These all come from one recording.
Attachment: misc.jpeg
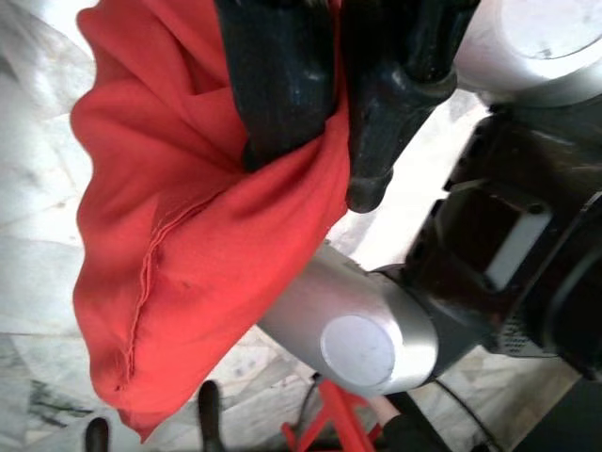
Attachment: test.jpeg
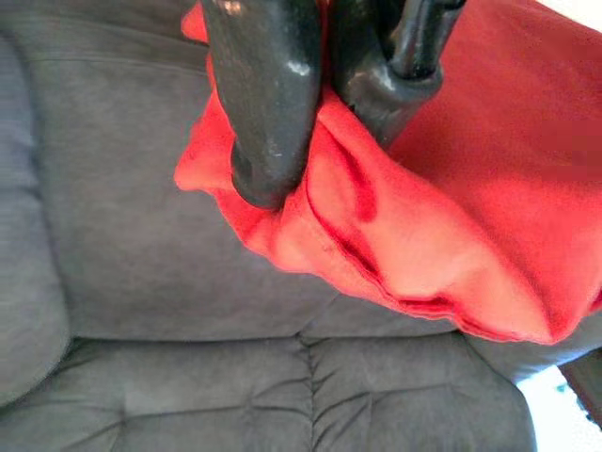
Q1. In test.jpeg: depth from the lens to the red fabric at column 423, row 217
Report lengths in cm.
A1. 6.2

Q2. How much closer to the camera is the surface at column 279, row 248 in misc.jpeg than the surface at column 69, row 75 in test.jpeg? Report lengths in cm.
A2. 28.0

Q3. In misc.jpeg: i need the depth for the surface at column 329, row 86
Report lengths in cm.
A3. 5.8

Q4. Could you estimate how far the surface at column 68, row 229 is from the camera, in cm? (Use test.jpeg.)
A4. 44.9

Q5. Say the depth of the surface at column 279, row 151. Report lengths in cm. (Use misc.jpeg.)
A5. 6.5

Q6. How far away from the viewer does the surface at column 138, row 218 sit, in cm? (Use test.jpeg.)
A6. 44.9

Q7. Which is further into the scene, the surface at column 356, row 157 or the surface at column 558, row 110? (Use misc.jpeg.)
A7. surface at column 558, row 110

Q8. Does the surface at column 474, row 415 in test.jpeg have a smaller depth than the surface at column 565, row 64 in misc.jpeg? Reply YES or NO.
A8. NO.

